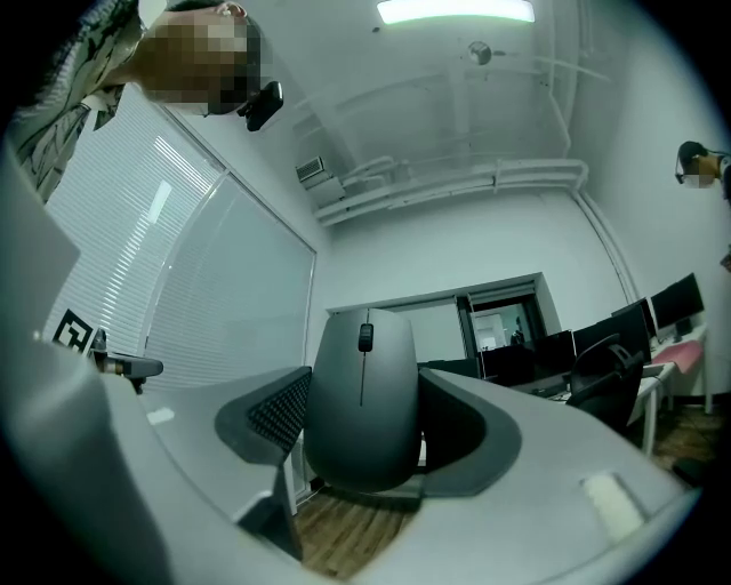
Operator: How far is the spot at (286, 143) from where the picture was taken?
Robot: 1479 mm
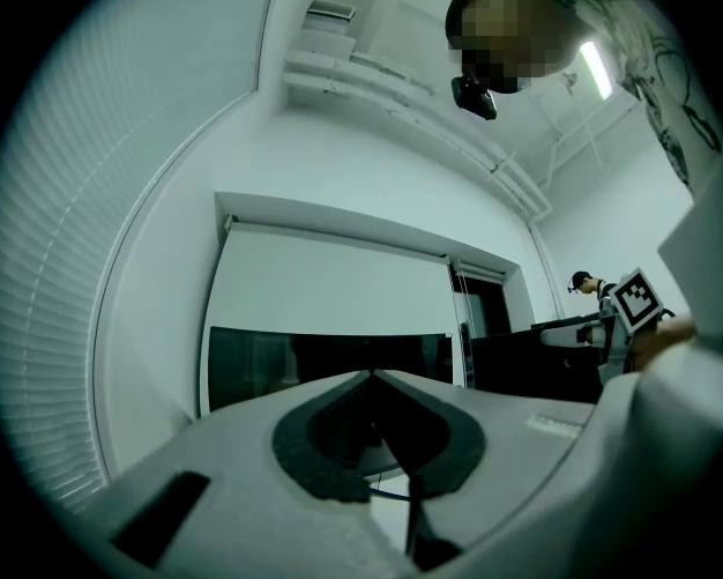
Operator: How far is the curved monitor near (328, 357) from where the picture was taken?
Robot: 356 mm
